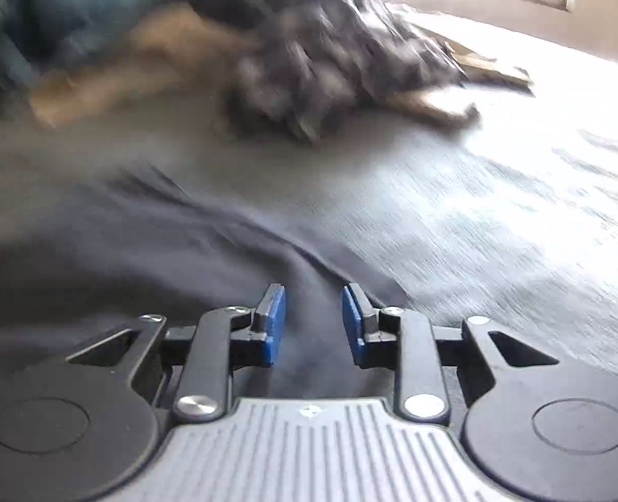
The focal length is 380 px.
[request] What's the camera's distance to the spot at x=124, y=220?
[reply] 11.6 inches
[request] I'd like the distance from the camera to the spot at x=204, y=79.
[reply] 21.1 inches
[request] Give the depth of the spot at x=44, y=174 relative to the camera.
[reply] 14.5 inches
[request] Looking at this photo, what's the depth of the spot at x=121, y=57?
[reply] 21.5 inches
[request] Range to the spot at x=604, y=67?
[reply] 33.6 inches
